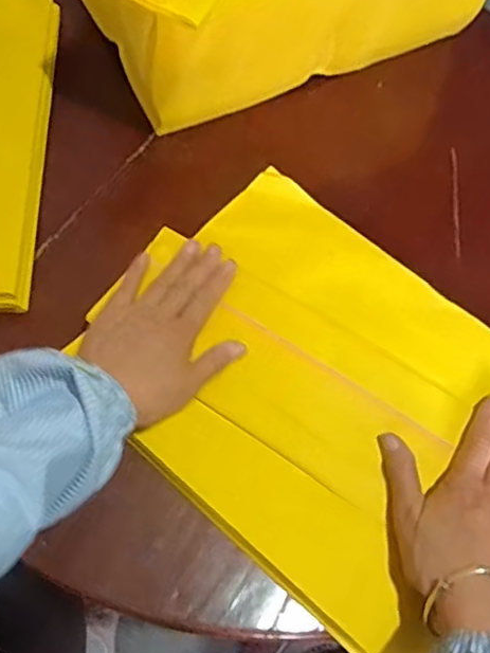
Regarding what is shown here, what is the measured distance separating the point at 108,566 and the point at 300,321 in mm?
249

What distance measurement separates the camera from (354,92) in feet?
2.26

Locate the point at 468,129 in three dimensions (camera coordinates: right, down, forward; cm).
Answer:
(22.7, -20.1, 69.1)

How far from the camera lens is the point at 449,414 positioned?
503 millimetres

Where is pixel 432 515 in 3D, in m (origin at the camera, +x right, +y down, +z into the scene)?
(0.126, 0.132, 0.436)

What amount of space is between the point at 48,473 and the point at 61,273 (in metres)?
0.25

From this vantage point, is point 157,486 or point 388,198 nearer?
point 157,486

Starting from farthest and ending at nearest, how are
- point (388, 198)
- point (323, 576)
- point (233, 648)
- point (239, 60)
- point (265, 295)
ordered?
1. point (233, 648)
2. point (388, 198)
3. point (239, 60)
4. point (265, 295)
5. point (323, 576)

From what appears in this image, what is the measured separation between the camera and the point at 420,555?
422 millimetres

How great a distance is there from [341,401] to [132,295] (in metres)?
0.18

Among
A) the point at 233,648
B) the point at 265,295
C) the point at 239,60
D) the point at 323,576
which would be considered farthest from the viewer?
the point at 233,648

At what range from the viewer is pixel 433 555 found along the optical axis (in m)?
0.42

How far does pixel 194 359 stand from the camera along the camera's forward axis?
0.48 m

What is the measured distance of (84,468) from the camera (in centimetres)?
37.7

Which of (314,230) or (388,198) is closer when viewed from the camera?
(314,230)

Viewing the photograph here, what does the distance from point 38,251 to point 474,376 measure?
38.6cm

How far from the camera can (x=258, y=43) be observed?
1.902 feet

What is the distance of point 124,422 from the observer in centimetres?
40.9

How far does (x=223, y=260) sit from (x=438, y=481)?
0.792ft

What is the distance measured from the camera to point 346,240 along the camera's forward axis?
56.2 cm

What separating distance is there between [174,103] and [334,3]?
0.538 ft

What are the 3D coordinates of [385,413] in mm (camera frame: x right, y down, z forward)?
(107, 69, 495)

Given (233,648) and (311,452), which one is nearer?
(311,452)
